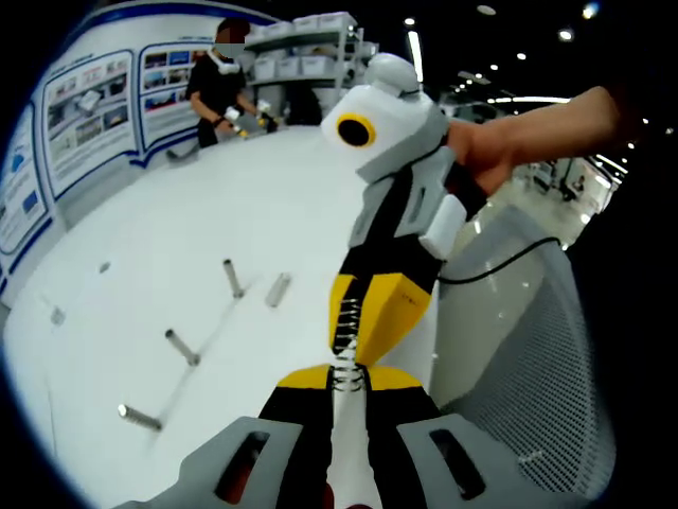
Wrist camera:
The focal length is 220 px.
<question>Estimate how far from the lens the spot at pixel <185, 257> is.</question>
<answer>About 31.4 cm from the camera.</answer>
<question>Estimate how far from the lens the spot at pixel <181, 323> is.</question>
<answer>About 22.3 cm from the camera.</answer>
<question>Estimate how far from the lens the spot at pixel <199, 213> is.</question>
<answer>About 42.3 cm from the camera.</answer>
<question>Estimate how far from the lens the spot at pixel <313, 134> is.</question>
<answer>About 120.2 cm from the camera.</answer>
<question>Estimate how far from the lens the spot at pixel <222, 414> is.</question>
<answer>About 15.5 cm from the camera.</answer>
